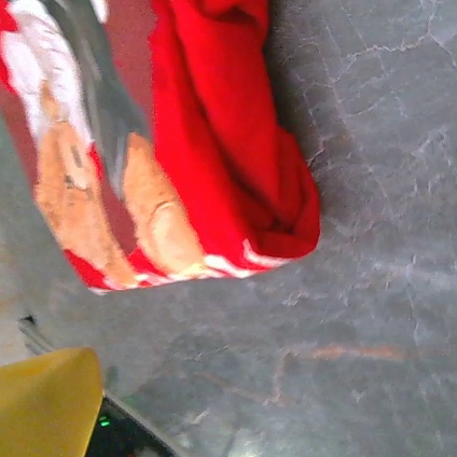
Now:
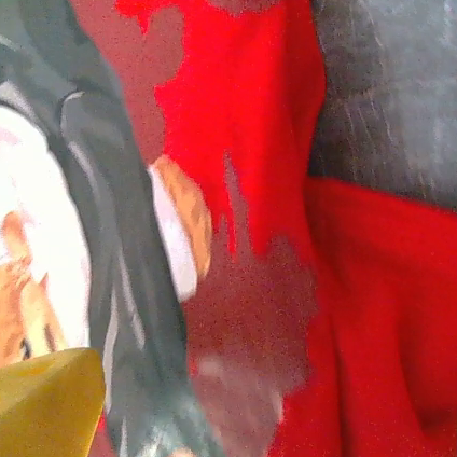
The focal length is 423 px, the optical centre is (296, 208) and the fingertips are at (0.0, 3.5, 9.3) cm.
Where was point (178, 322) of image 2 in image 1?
[105, 40]
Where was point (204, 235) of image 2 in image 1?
out of view
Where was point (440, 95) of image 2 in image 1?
out of view
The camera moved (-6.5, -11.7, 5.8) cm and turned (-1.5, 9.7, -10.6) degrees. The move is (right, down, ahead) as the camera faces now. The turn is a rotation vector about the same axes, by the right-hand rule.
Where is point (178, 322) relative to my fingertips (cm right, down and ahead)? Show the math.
In image 1: (105, 40)
Lens distortion: small
With the camera's turn undone = (105, 40) rotated by (1.5, -9.7, 10.6) degrees = (49, -32)
Shift in y = -32 − 322 = -354 px
Pixels from centre = -32 − 208 = -240 px
Depth = (focal length × move down − pixels from centre × move ahead) / shift = (423 × (-11.7) − (-240) × 5.8) / (-354) = (-4949.1 − (-1392)) / (-354) = -3557.1 / (-354) = 10.0 cm
Right of the camera = (x − centre x) × depth / focal length = (178 − 296) × 10.0 / 423 = -2.8 cm
Down from the camera = (y − centre y) × depth / focal length = (322 − 208) × 10.0 / 423 = 2.7 cm
Offset = (right, down, depth) − fingertips = (-2.8, 2.7, 10.0) − (0.0, 3.5, 9.3) = (-2.8, -0.8, 0.7) cm
Between the fingers? maybe
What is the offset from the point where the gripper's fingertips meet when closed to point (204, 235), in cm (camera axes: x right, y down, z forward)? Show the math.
In image 1: out of view, so can't triangulate
Estimated depth ≈ 9.0 cm
Right of the camera = (x − centre x) × depth / focal length = (204 − 296) × 9.0 / 423 = -2.0 cm
Down from the camera = (y − centre y) × depth / focal length = (235 − 208) × 9.0 / 423 = 0.6 cm
Offset = (right, down, depth) − fingertips = (-2.0, 0.6, 9.0) − (0.0, 3.5, 9.3) = (-2.0, -2.9, -0.3) cm
Between the fingers? no
